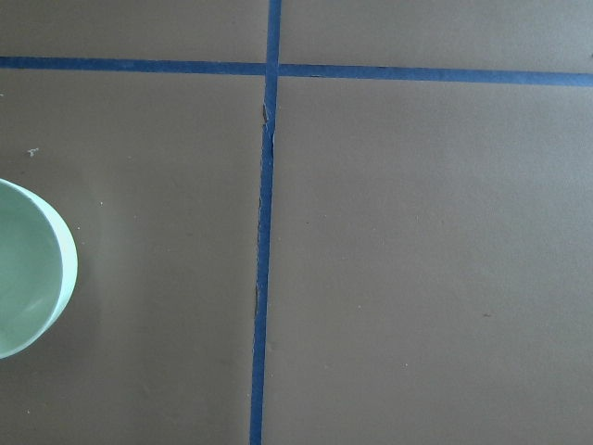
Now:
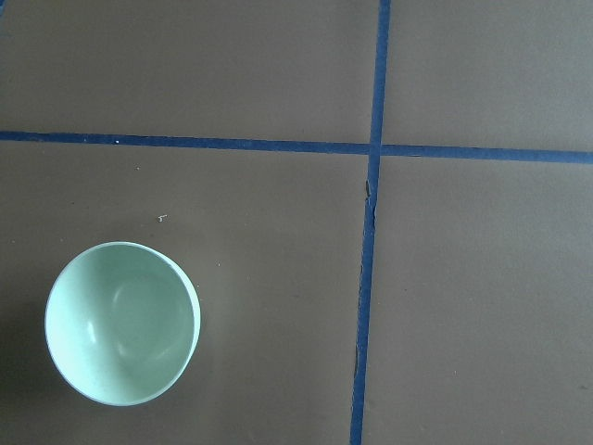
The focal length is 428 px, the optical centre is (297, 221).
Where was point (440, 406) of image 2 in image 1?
[344, 342]
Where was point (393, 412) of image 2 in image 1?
[296, 351]
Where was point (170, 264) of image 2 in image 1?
[33, 199]
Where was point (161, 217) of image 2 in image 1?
[32, 151]
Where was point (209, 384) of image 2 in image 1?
[97, 335]
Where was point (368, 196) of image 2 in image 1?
[265, 121]
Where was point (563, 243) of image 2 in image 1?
[468, 167]
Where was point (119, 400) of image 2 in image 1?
out of view
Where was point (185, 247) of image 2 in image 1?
[62, 185]
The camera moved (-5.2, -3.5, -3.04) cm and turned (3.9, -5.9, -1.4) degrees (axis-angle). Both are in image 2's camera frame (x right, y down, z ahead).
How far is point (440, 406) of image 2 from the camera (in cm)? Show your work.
In image 1: (344, 342)
Lens distortion: small
With the camera's turn undone = (344, 342) rotated by (-3.9, 5.9, 1.4) degrees = (387, 378)
Shift in x = 387 - 440 = -53 px
Pixels from centre = 387 - 297 = 90 px
Depth = (focal length * move right - pixels from centre * move ahead) / shift = (428 * (-5.2) - 90 * (-3.04)) / (-53) = (-2225.6 - (-273.6)) / (-53) = -1952 / (-53) = 36.8 cm
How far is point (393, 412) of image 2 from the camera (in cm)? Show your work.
In image 1: (296, 351)
Lens distortion: small
With the camera's turn undone = (296, 351) rotated by (-3.9, 5.9, 1.4) degrees = (337, 385)
Shift in x = 337 - 393 = -56 px
Pixels from centre = 337 - 297 = 40 px
Depth = (focal length * move right - pixels from centre * move ahead) / shift = (428 * (-5.2) - 40 * (-3.04)) / (-56) = (-2225.6 - (-121.6)) / (-56) = -2104 / (-56) = 37.6 cm
